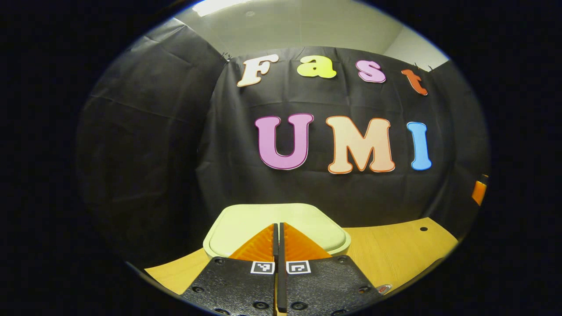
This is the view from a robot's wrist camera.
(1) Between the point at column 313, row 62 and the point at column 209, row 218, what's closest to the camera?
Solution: The point at column 313, row 62
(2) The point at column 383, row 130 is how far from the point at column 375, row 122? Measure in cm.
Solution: 6.0 centimetres
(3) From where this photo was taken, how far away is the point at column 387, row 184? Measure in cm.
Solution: 52.1 centimetres
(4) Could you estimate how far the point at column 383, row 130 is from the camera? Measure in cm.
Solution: 52.3 centimetres
